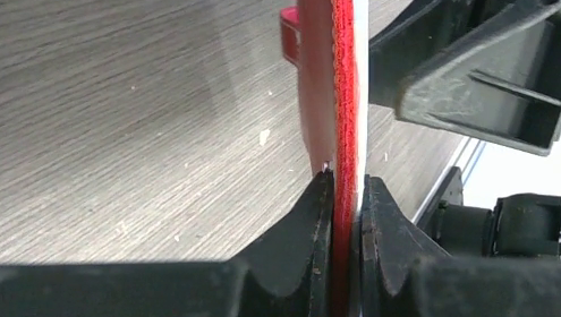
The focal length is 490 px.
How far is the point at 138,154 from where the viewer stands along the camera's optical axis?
0.772ft

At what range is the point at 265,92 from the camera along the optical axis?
1.000 feet

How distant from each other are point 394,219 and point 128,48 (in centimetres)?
16.6

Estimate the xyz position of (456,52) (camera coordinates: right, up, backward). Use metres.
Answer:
(0.067, 0.040, -0.176)

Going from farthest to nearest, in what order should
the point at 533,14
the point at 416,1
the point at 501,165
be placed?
the point at 501,165 → the point at 416,1 → the point at 533,14

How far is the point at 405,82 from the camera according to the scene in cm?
17.2

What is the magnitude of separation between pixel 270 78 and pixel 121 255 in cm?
13.4

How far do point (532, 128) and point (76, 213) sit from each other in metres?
0.194

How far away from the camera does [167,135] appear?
248 mm

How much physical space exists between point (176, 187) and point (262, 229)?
7.7 centimetres

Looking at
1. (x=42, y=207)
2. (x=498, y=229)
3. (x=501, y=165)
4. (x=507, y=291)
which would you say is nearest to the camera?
(x=507, y=291)

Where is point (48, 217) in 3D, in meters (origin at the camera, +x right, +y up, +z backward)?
(-0.088, -0.022, -0.205)

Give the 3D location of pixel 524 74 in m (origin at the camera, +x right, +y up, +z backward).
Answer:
(0.103, 0.036, -0.194)

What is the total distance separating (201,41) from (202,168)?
66 mm

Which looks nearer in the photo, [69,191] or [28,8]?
[28,8]

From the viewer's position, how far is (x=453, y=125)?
183mm

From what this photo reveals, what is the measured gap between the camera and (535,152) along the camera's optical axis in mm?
197

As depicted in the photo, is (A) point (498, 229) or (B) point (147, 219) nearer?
(B) point (147, 219)

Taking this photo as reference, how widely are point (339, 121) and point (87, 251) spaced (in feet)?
0.518

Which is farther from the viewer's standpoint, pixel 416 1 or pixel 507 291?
pixel 416 1

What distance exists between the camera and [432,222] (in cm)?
54.6

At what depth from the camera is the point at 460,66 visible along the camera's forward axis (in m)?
0.177

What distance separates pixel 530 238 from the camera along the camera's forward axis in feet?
1.558
